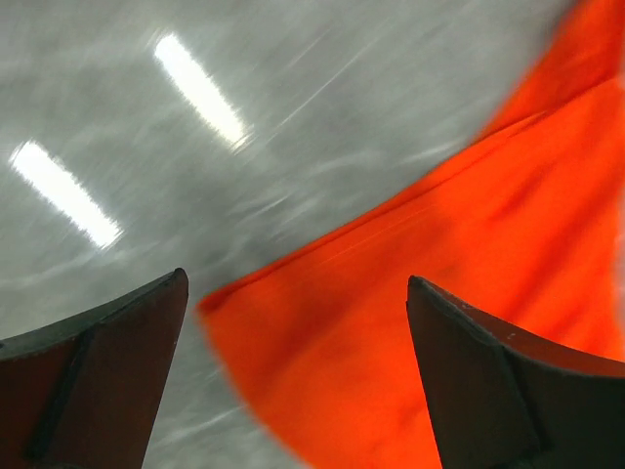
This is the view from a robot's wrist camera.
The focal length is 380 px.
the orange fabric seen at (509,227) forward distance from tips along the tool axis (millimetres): 112
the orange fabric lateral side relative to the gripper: right
